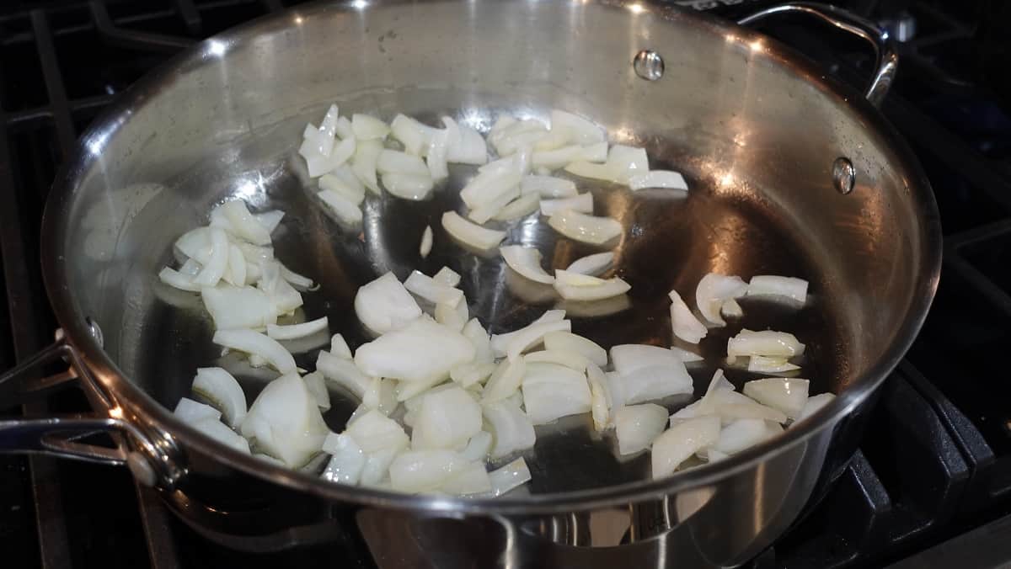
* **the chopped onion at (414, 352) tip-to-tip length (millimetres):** 41
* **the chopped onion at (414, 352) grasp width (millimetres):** 20
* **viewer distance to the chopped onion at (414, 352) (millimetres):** 536
